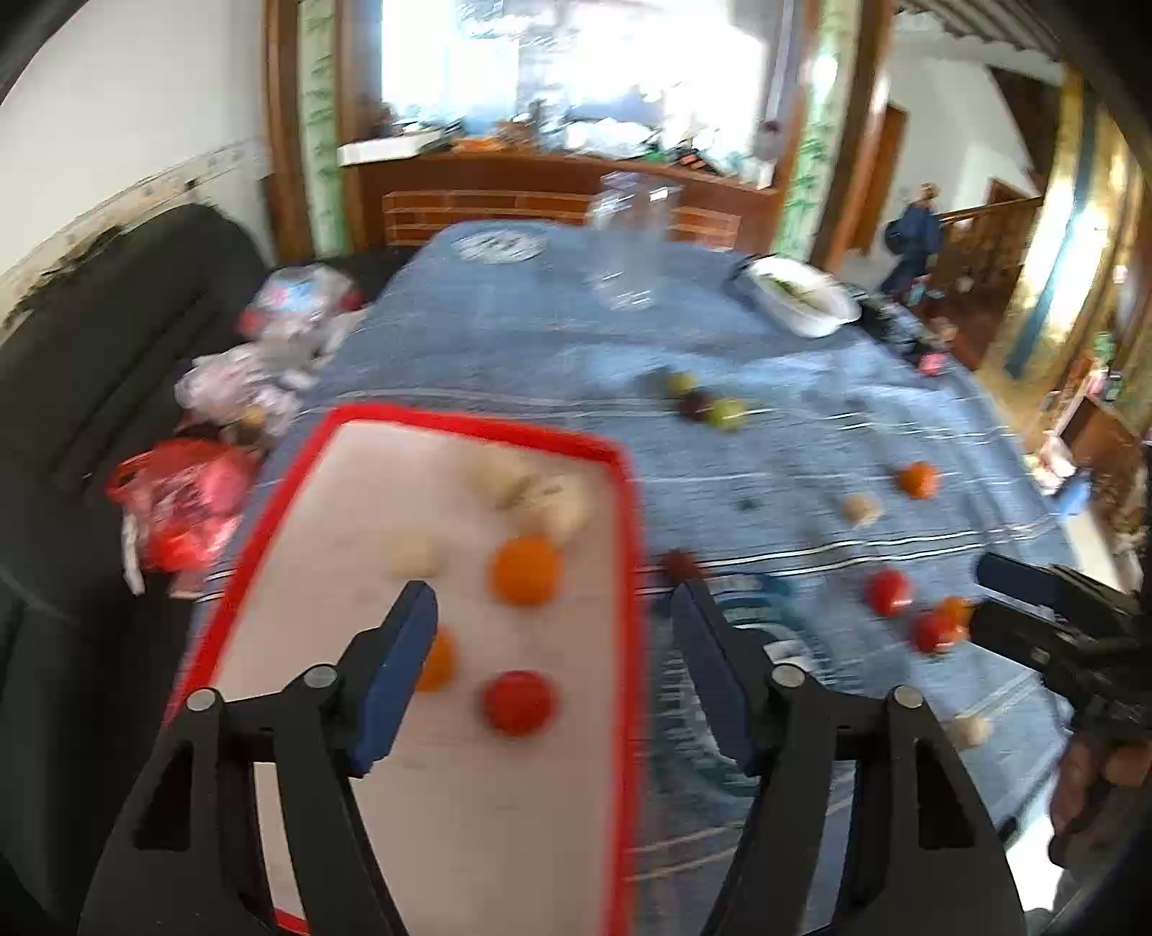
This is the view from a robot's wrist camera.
Before the grasp: does the orange at (525, 567) fit within a 2 centimetres grip aperture? Return JSON. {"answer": false}
How far does the tray at (489, 833) lie from the point of view of this shot, in cm? Return JSON. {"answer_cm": 14.2}
Out of the tomato at (518, 700) and the orange at (525, 567), which is closer in? Return JSON. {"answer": "tomato"}
